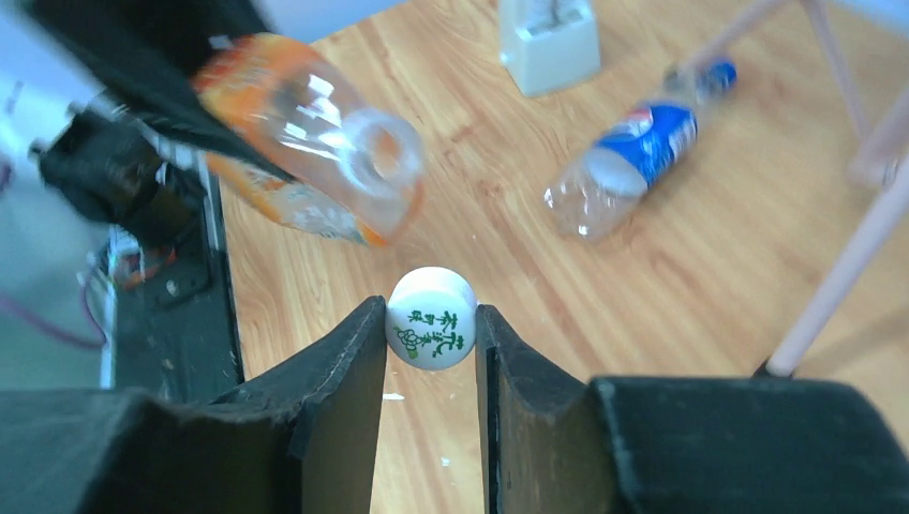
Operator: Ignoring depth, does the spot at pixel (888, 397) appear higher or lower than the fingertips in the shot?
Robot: lower
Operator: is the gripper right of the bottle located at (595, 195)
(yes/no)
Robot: no
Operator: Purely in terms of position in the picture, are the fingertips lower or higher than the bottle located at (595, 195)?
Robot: lower
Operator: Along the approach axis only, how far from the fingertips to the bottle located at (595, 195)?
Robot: 18.7cm
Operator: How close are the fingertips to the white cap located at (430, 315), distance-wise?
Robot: 1.2cm
